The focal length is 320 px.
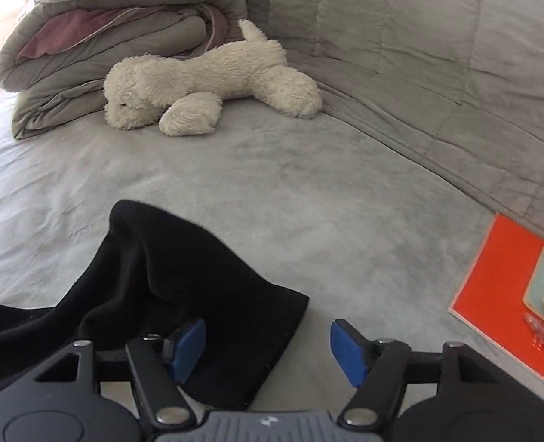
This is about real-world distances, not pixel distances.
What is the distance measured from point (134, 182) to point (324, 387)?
0.270 m

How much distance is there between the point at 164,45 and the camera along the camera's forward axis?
53.7 cm

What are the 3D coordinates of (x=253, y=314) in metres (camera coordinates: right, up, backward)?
(-0.011, -0.054, -0.178)

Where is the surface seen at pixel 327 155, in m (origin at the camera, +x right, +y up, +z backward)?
(0.065, 0.078, -0.367)

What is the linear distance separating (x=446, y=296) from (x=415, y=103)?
0.278 meters

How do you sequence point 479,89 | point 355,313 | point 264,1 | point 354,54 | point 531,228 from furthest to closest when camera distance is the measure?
1. point 264,1
2. point 354,54
3. point 479,89
4. point 531,228
5. point 355,313

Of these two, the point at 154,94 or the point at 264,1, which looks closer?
the point at 154,94

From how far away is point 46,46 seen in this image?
401mm

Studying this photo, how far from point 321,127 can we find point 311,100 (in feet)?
0.162

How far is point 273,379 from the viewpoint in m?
0.164

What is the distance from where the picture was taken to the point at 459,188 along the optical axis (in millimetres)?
325

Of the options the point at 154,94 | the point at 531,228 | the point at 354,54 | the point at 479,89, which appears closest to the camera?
the point at 531,228

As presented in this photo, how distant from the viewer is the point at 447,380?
0.199 feet

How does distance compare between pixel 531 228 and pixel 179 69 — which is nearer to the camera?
pixel 531 228

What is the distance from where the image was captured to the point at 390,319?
19.9 centimetres

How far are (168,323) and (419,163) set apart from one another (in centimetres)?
33.3

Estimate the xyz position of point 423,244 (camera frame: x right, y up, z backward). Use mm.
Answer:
(133, -19, -259)

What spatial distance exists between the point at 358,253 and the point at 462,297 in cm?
9.3

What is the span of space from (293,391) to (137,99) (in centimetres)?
41.5

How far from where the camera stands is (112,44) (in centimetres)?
48.9

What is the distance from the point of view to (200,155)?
361 millimetres

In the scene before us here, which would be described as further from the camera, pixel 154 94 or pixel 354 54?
pixel 354 54

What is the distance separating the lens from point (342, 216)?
284 millimetres
